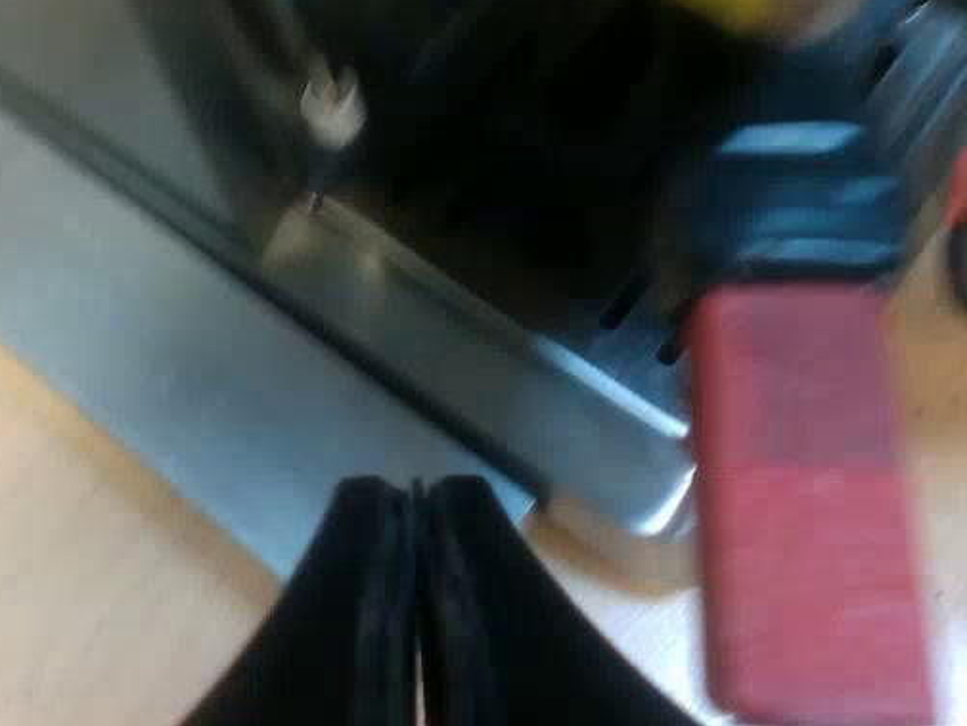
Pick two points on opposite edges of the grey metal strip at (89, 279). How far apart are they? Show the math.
Actual span: about 4.8 cm
Opposite edges: (28, 363), (139, 211)
Span in pixels = sqrt((139 - 28)^2 + (363 - 211)^2) = 188 px
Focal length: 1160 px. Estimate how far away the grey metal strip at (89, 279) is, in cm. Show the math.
Distance from the camera = focal length * actual span / span in pixels = 1160 * 4.8 / 188 = 29.6 cm
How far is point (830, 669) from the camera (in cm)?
11.5
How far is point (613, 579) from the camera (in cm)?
30.7
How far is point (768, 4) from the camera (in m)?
0.11
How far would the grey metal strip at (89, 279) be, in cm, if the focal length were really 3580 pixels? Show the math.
Distance from the camera = focal length * actual span / span in pixels = 3580 * 4.8 / 188 = 91.4 cm
